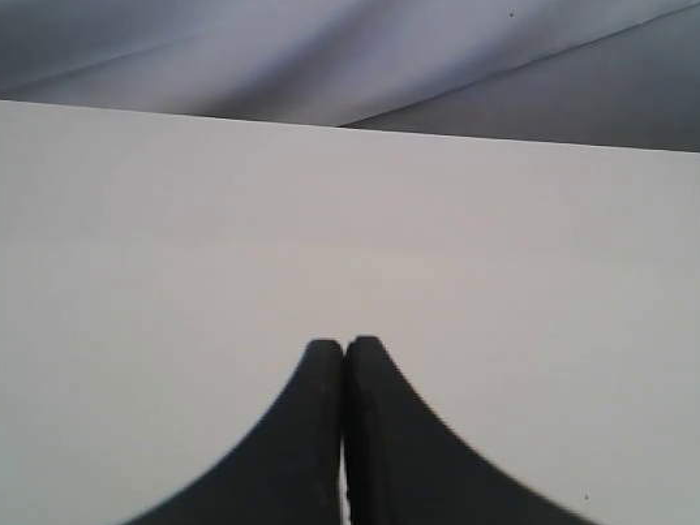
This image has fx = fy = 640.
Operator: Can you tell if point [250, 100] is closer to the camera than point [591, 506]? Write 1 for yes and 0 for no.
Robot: 0
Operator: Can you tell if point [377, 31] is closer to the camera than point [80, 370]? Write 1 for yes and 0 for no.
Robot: 0
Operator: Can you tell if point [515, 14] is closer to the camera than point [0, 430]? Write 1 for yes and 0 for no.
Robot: 0
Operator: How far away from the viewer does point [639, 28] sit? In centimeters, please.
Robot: 87 cm
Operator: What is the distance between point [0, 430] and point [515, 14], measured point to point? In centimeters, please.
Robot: 78 cm
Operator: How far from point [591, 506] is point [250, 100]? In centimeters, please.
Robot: 74 cm
